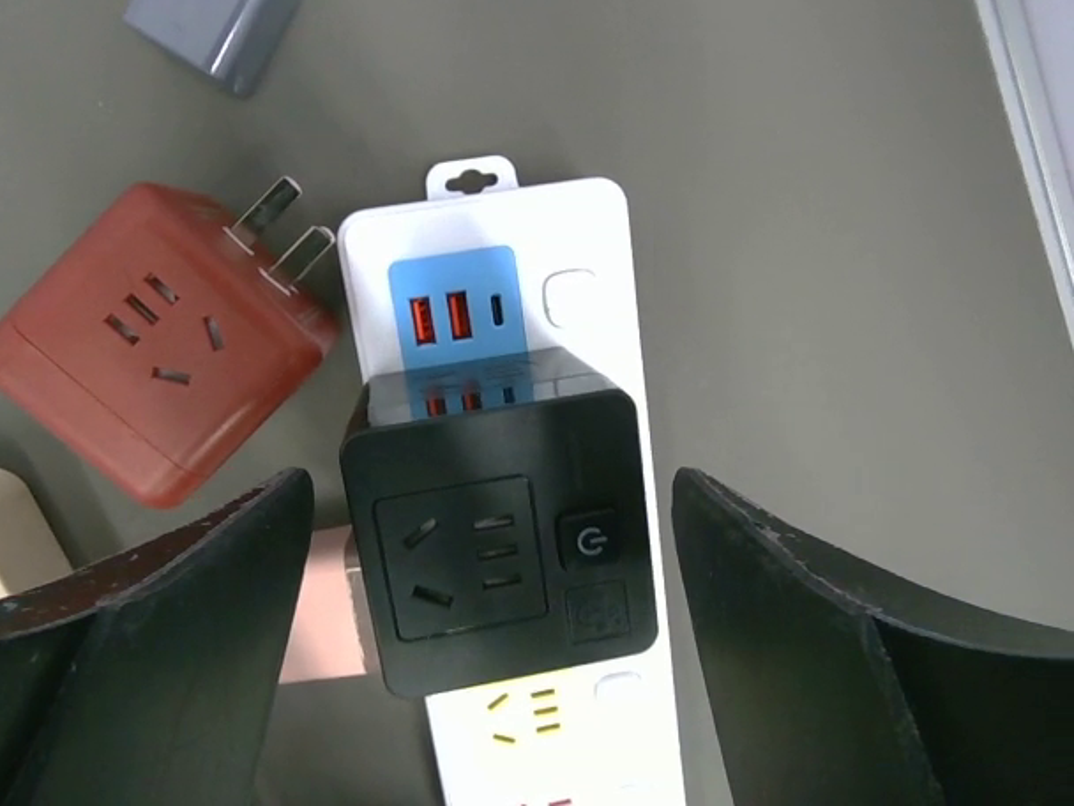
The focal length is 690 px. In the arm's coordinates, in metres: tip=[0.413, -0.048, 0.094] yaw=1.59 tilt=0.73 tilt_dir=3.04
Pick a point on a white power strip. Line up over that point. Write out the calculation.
White power strip: pixel (612, 752)
Where the gripper would land: (491, 481)
Offset right in the picture ≈ 0.045 m
Offset up in the picture ≈ -0.107 m
Picture right, in the arm's axes = (cos(yaw), sin(yaw)) = (cos(1.59), sin(1.59)) = (-0.019, 1.000)
Picture up, in the arm's axes = (-sin(yaw), cos(yaw)) = (-1.000, -0.019)
Move = offset right · picture right + offset up · picture up = 0.045 · (-0.019, 1.000) + (-0.107) · (-1.000, -0.019) = (0.106, 0.047) m
Goal = tip + move = (0.413, -0.048) + (0.106, 0.047) = (0.519, -0.001) m
Distance to move = √(0.106² + 0.047²) = 0.116 m
Lined up before the move (within 0.02 m)? 0.116 ≥ 0.02, so no
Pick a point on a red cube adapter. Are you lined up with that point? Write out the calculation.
Red cube adapter: pixel (165, 336)
Where the gripper would land: (491, 481)
Offset right in the picture ≈ -0.071 m
Offset up in the picture ≈ 0.030 m
Picture right, in the arm's axes = (cos(yaw), sin(yaw)) = (cos(1.59), sin(1.59)) = (-0.019, 1.000)
Picture up, in the arm's axes = (-sin(yaw), cos(yaw)) = (-1.000, -0.019)
Move = offset right · picture right + offset up · picture up = -0.071 · (-0.019, 1.000) + 0.030 · (-1.000, -0.019) = (-0.029, -0.072) m
Goal = tip + move = (0.413, -0.048) + (-0.029, -0.072) = (0.384, -0.120) m
Distance to move = √((-0.029)² + (-0.072)²) = 0.078 m
Lined up (within 0.02 m)? 0.078 ≥ 0.02, so no
